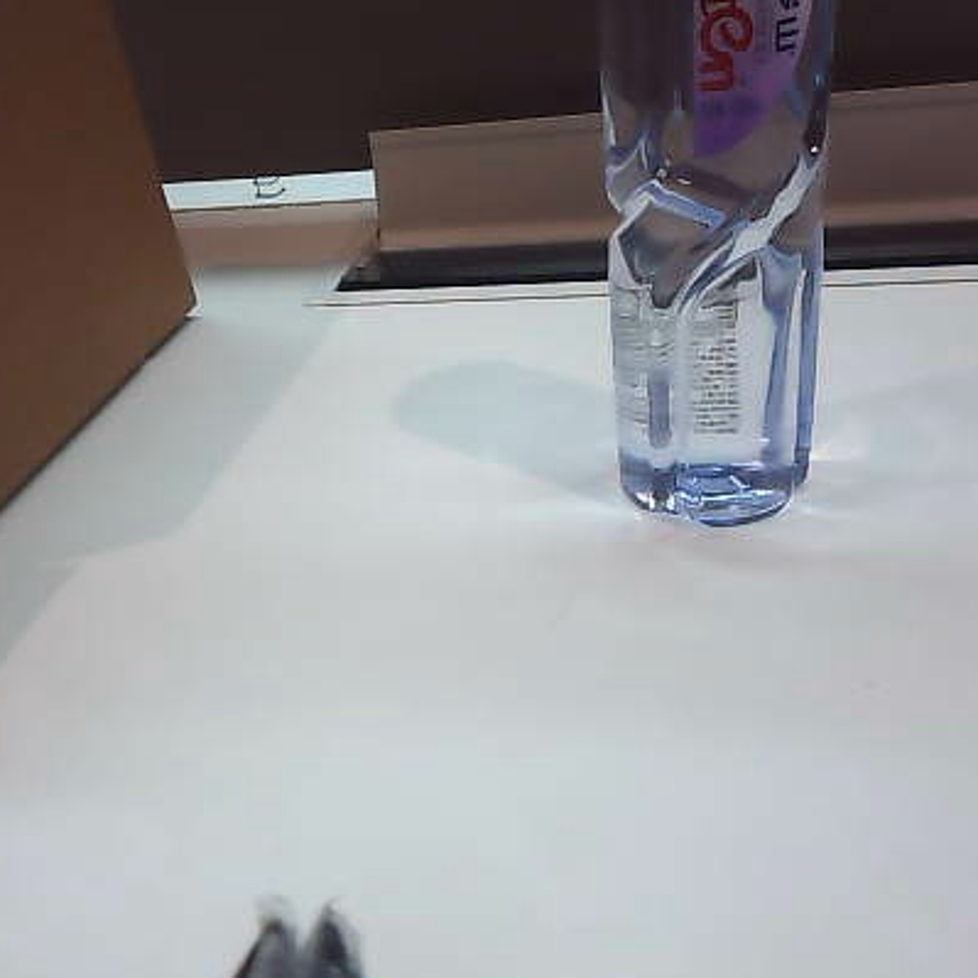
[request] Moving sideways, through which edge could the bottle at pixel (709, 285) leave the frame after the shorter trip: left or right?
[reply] right
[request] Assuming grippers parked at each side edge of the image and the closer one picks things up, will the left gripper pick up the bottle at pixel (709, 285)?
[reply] no
